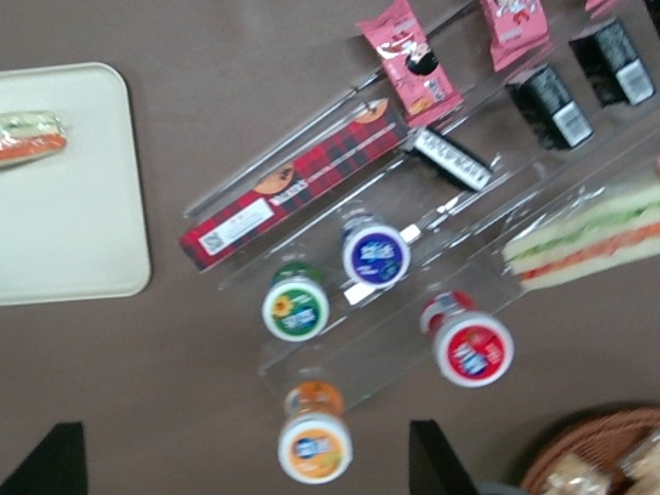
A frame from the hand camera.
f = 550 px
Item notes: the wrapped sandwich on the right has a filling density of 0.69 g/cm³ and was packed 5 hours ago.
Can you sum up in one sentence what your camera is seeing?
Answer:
I see packaged snacks, wrapped sandwiches and small white-lidded containers on and around a clear plastic organiser, with a pale tray to the left and a woven basket at the lower right.
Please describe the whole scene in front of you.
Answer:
A grayish-brown surface holds a clear plastic organiser with a long box, pink packets and small dark packages in it. Small containers with colourful round labels on their white lids sit on and near it, and a wrapped sandwich lies to the right. A pale tray with another wrapped item is on the left, and part of a woven basket shows at the lower right.
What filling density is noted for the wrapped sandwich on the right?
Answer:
0.69 g/cm³
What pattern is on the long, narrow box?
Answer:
Red and black plaid.
Verify: the surface at column 544, row 170 has smaller depth from the camera than the point at column 315, row 441. Write 1 for yes and 0 for no.
Answer:
0
Report the point-to-point distance between the point at column 315, row 441 and the surface at column 544, row 170. Answer in meters.
Answer:
0.392 metres
